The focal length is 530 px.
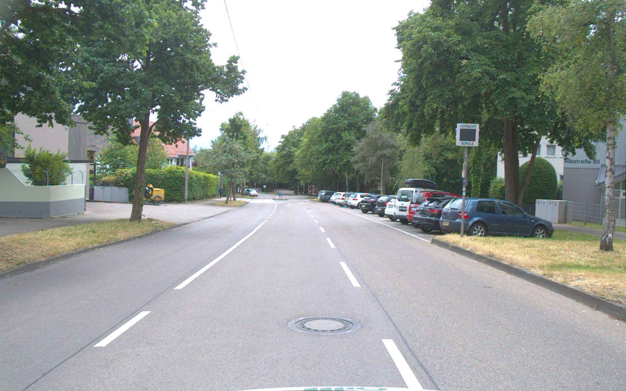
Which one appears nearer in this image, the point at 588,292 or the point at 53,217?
the point at 588,292

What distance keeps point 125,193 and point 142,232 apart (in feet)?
96.0

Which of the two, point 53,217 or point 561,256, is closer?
point 561,256

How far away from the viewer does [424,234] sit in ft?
64.7

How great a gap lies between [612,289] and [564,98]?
7737 millimetres

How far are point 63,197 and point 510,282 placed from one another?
19.1 metres

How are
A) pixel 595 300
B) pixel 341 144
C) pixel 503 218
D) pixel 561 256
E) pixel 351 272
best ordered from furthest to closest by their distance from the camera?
pixel 341 144, pixel 503 218, pixel 561 256, pixel 351 272, pixel 595 300

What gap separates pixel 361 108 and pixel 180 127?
5338 centimetres

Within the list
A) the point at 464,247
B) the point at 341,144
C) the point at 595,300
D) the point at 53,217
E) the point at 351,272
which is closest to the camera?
the point at 595,300

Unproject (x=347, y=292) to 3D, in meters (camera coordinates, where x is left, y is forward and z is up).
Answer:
(-0.43, 7.90, -1.43)

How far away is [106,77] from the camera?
1613cm

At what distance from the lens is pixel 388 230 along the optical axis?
21.1m

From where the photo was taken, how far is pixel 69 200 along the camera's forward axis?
894 inches

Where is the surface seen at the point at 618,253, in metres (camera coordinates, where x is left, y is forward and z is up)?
(-6.83, 11.98, -1.34)

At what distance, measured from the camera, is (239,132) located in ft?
176

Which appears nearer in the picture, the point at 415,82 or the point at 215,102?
the point at 215,102

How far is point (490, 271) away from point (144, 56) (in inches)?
332

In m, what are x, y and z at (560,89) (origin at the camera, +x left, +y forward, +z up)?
(-5.81, 12.62, 2.35)

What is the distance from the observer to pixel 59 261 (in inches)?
434

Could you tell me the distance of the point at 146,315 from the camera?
21.0 ft

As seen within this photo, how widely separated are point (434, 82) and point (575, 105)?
839 cm

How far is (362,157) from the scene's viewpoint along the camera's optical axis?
60.1m

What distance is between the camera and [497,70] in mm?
19858
